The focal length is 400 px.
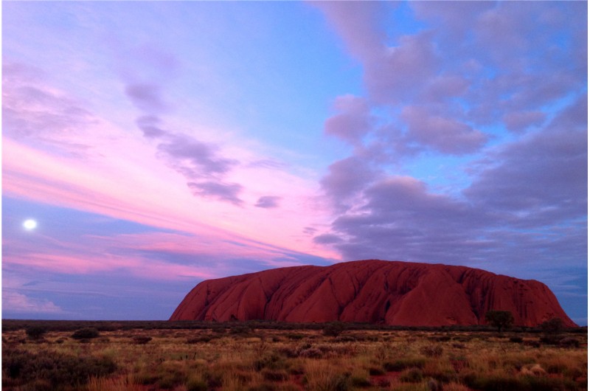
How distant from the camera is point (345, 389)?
9.85 metres

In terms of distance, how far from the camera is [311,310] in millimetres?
79375

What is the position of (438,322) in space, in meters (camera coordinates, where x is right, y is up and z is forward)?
(24.19, -21.33, 68.12)

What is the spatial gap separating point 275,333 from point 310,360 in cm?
2403

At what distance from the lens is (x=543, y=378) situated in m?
11.1

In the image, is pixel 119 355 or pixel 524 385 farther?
pixel 119 355

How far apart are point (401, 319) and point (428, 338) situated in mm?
39996

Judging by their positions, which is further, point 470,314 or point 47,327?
point 470,314

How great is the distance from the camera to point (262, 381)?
11.0m

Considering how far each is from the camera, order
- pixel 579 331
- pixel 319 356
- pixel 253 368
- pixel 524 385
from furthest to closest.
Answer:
pixel 579 331 → pixel 319 356 → pixel 253 368 → pixel 524 385

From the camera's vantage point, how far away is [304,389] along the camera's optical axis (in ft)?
34.0

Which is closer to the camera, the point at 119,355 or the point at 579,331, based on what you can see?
the point at 119,355

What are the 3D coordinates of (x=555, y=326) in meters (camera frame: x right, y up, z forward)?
(26.70, -13.41, 41.38)

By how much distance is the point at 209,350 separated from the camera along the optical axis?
20.9 m

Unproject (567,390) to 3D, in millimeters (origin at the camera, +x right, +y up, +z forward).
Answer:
(6999, -5010, 10375)

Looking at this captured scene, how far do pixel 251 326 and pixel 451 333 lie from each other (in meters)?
26.0

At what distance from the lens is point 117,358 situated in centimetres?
1616

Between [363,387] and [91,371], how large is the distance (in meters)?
7.45

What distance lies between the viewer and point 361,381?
11.4 m

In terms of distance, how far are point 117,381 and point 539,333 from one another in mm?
47241

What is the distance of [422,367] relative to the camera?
13.8 m

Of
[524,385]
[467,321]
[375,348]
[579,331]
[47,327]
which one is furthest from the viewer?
[467,321]

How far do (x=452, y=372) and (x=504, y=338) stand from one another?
81.4ft
